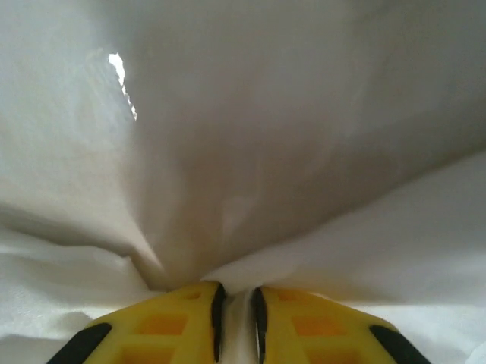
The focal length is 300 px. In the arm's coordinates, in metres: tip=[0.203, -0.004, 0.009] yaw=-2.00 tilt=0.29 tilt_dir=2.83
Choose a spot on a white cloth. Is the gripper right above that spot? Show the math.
White cloth: pixel (243, 152)
Where the gripper would land: (240, 293)
Gap right in the picture ≈ 0.001 m
Gap up in the picture ≈ 0.040 m
Picture right, in the arm's axes = (cos(yaw), sin(yaw)) = (cos(-2.00), sin(-2.00)) = (-0.416, -0.909)
Picture up, in the arm's axes = (-sin(yaw), cos(yaw)) = (0.909, -0.416)
Move = gap right · picture right + gap up · picture up = 0.001 · (-0.416, -0.909) + 0.040 · (0.909, -0.416) = (0.036, -0.018) m
Goal = tip + move = (0.203, -0.004) + (0.036, -0.018) = (0.239, -0.022) m
Length of the move = √(0.036² + (-0.018)²) = 0.040 m
Lined up (within 0.02 m)? 0.040 ≥ 0.02, so no
